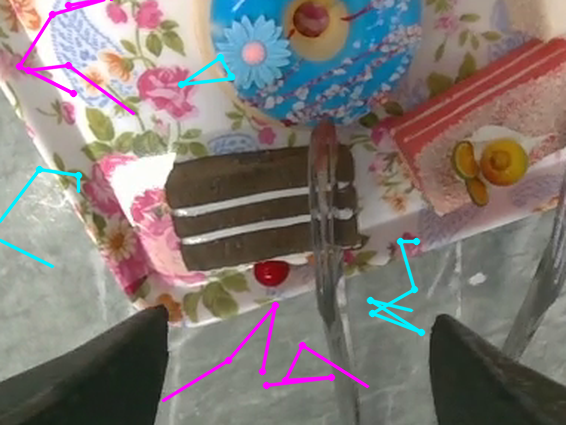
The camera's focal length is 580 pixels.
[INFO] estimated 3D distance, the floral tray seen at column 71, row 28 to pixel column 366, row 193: 11.7 cm
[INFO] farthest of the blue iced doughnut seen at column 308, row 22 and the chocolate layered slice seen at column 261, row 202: the chocolate layered slice
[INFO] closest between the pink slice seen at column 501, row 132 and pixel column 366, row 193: the pink slice seen at column 501, row 132
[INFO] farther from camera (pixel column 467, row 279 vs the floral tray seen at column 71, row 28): pixel column 467, row 279
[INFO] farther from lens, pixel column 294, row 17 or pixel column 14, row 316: pixel column 14, row 316
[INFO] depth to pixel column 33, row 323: 24.7 cm
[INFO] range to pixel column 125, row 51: 20.1 cm
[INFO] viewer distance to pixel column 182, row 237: 20.1 cm
